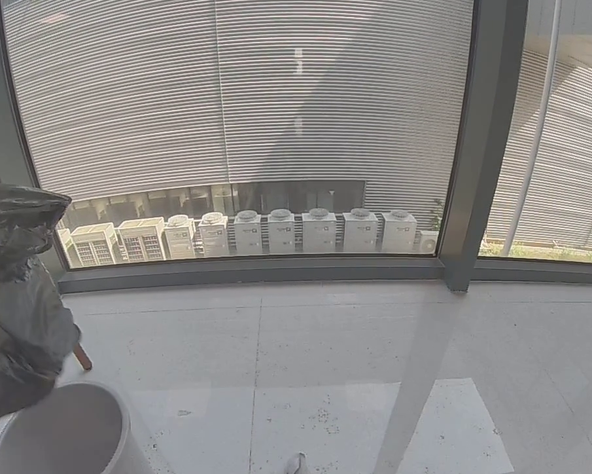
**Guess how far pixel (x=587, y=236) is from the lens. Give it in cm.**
The camera is separated from pixel (x=587, y=236) by 121.3 cm.

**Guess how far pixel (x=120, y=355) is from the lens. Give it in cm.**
The camera is separated from pixel (x=120, y=355) by 83.7 cm.

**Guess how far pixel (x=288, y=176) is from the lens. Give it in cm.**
The camera is separated from pixel (x=288, y=176) by 110.9 cm.

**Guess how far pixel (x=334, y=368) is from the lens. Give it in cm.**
The camera is separated from pixel (x=334, y=368) by 78.9 cm.

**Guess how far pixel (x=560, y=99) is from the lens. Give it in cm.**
The camera is separated from pixel (x=560, y=99) by 100.6 cm.

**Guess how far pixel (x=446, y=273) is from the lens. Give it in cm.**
The camera is separated from pixel (x=446, y=273) by 114.3 cm.

